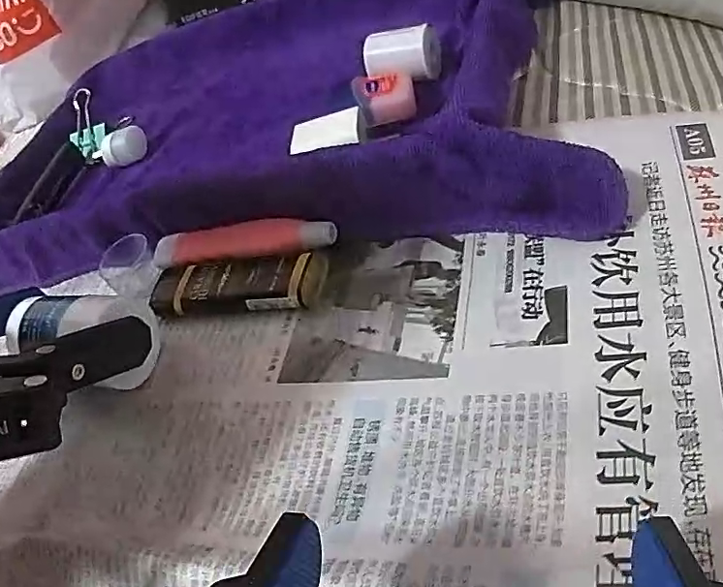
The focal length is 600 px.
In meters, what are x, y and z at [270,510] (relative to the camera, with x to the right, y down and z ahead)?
(-0.028, 0.063, 0.168)

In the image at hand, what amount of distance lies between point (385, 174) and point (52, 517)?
17.8cm

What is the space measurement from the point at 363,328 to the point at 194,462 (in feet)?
0.242

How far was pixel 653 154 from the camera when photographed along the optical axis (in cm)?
20.4

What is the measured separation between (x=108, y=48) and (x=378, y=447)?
0.485 metres

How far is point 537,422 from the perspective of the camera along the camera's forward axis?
0.514ft

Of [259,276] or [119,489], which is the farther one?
[259,276]

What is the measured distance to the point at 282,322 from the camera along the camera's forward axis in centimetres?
22.0

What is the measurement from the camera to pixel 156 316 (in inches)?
9.92

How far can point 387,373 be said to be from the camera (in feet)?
0.615

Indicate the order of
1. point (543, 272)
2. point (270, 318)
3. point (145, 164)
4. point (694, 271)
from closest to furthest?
point (694, 271)
point (543, 272)
point (270, 318)
point (145, 164)

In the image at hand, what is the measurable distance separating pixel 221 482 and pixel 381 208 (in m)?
0.110

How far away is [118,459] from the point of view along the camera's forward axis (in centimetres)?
20.6

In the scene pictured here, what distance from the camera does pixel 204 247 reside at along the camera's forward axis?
247mm

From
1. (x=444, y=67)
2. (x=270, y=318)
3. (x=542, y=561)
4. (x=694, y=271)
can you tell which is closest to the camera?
(x=542, y=561)

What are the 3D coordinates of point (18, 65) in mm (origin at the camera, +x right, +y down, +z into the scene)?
(-325, -217, 463)

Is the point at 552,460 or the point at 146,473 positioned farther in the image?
the point at 146,473

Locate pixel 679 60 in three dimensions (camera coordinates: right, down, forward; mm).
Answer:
(151, -122, 252)

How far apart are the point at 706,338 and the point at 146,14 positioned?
1.763 feet

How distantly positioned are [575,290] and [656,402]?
4.8 centimetres

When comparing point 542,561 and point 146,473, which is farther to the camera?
point 146,473

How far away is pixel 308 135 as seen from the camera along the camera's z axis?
0.241 metres

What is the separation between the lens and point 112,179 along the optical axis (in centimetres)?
34.7
